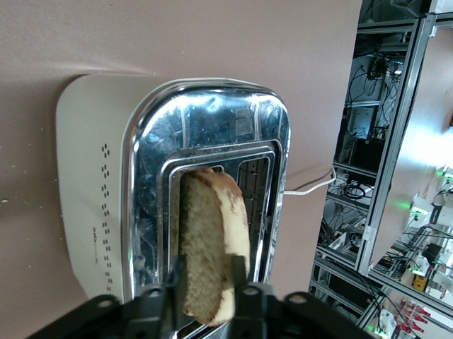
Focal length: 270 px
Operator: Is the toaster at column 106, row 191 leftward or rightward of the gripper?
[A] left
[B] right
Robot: [A]
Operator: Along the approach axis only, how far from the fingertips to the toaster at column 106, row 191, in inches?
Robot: 0.6 inches.
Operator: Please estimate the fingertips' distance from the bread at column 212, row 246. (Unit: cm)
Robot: 1.5 centimeters.
